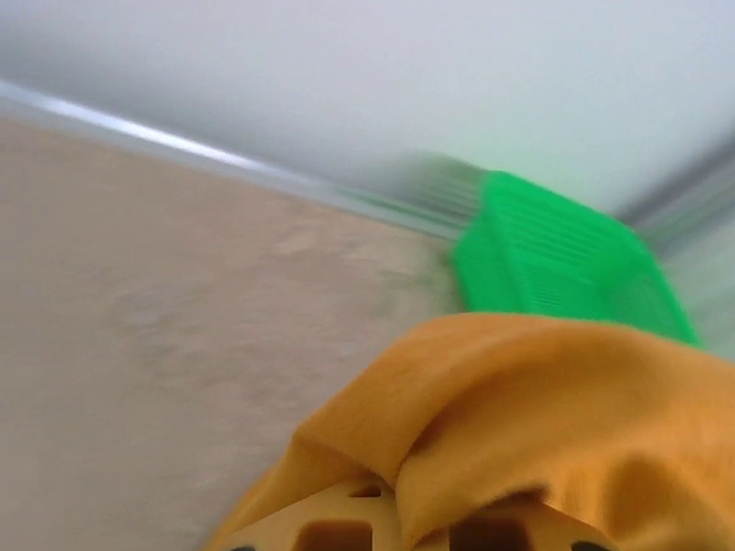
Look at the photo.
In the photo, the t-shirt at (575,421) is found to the right of the gripper.
